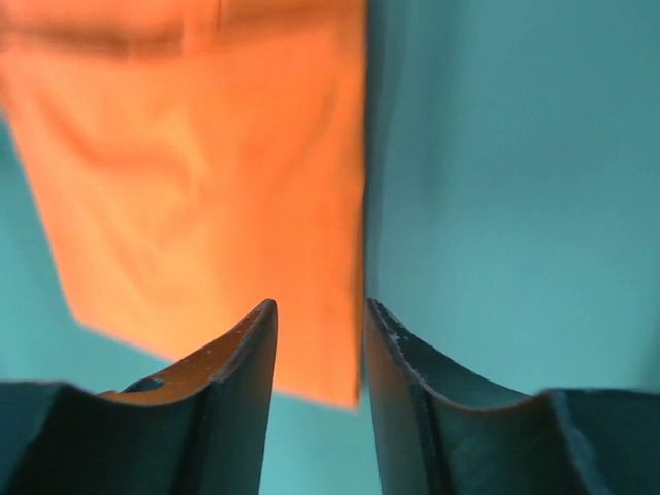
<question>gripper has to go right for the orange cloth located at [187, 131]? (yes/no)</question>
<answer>no</answer>
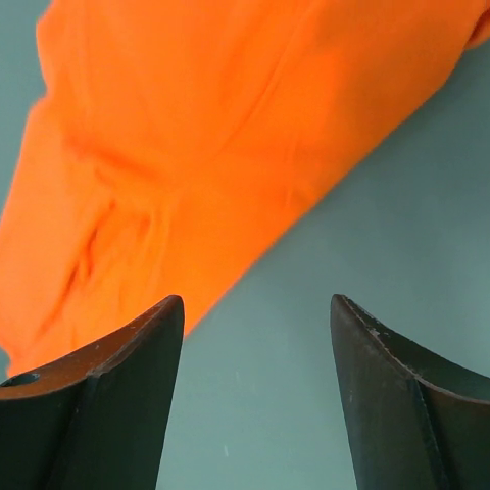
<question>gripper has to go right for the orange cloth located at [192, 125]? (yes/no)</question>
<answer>no</answer>
